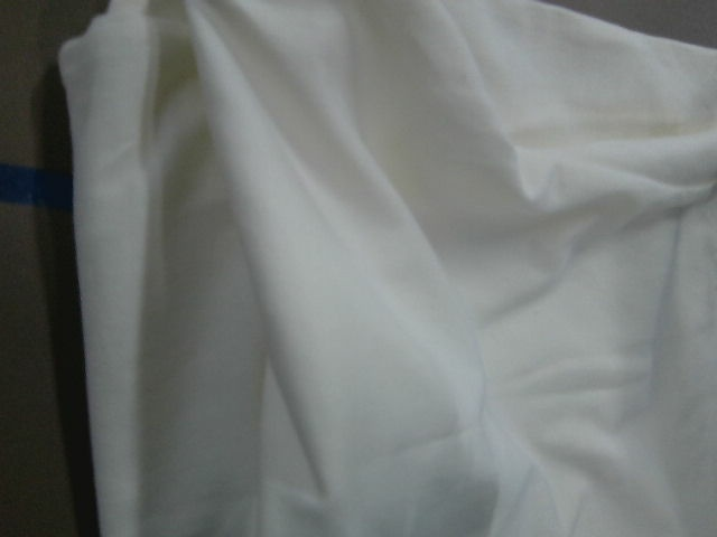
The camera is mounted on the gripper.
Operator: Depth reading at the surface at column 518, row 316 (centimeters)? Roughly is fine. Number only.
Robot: 21
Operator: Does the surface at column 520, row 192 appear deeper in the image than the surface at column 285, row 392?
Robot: yes
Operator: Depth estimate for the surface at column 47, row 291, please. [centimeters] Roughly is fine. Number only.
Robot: 13
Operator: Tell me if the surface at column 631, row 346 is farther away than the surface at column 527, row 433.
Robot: yes
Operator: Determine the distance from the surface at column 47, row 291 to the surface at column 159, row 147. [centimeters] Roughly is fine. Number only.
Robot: 5
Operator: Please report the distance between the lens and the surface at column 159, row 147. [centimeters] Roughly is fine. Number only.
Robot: 14
